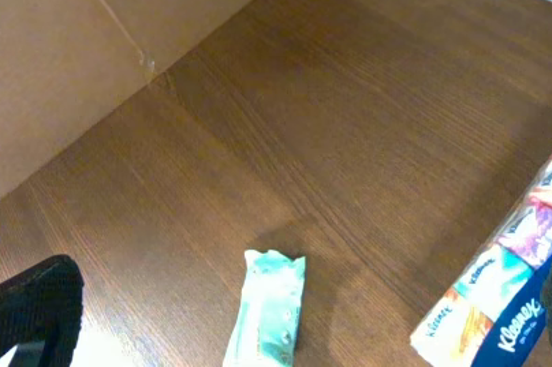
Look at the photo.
[INFO] Image up/down needed from the gripper axis for the pale green packet: down
[INFO] required lateral move for the pale green packet: left
